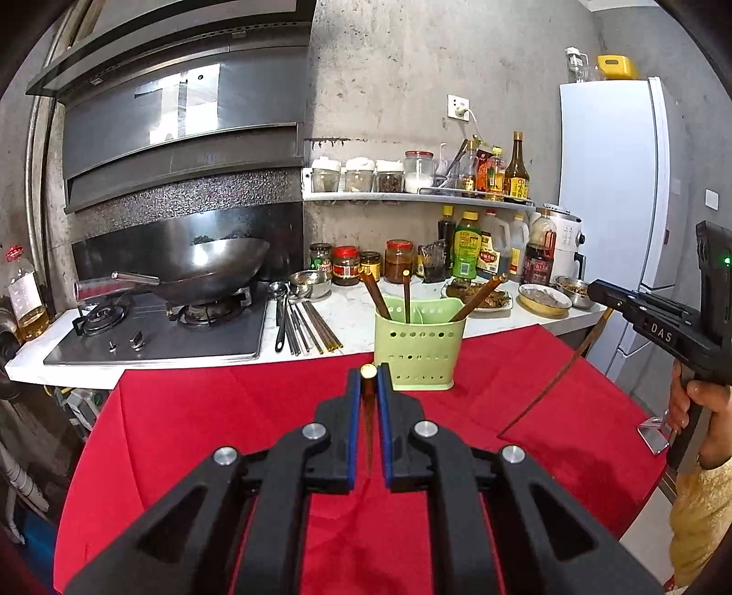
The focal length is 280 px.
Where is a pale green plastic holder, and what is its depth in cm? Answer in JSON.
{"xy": [420, 354], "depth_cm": 42.1}
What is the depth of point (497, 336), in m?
0.600
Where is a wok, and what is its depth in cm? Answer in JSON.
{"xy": [204, 282], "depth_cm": 50.1}
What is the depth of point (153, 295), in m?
0.750
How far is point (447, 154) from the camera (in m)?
0.746
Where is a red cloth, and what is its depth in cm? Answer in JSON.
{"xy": [161, 420], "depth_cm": 33.8}
